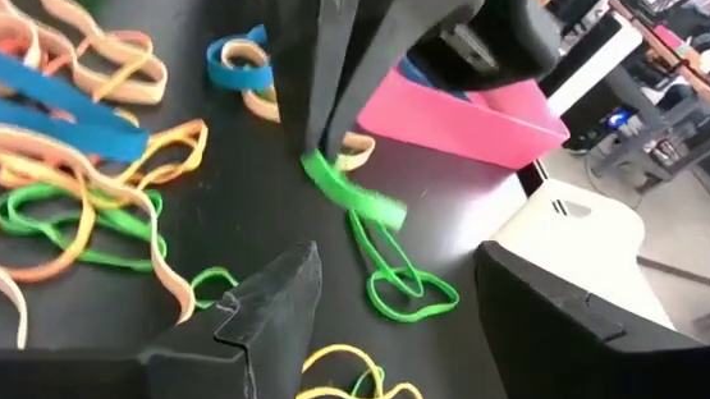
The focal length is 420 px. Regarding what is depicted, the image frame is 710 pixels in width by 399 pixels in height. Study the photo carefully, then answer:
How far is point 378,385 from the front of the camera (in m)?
0.235

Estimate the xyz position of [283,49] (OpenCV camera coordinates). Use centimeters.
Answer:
(-2.2, -4.7, 12.9)

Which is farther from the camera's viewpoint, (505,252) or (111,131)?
(111,131)

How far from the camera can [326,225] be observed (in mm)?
296

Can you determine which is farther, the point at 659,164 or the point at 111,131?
the point at 659,164

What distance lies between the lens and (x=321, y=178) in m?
0.122

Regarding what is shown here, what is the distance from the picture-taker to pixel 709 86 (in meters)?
2.484

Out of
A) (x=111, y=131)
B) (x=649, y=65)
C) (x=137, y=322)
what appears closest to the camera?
(x=137, y=322)

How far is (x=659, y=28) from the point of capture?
266.2 centimetres

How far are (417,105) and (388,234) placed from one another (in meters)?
0.124

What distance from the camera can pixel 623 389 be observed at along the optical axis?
0.176ft

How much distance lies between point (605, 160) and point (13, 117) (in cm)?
342.6

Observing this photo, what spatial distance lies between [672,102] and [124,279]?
11.446 ft

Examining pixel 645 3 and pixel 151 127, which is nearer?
pixel 151 127

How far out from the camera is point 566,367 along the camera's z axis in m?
0.066

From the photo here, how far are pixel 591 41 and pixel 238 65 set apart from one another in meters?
1.585

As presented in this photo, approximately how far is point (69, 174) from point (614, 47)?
1747 mm

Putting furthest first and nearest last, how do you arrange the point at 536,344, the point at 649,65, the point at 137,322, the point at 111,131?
the point at 649,65
the point at 111,131
the point at 137,322
the point at 536,344

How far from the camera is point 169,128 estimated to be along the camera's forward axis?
0.914ft

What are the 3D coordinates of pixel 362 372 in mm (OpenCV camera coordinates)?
(5, 99, 240)

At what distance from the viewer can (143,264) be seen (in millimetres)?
214

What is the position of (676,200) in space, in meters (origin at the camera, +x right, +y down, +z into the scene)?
(2.679, 0.006, 3.382)

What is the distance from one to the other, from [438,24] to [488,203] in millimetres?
300
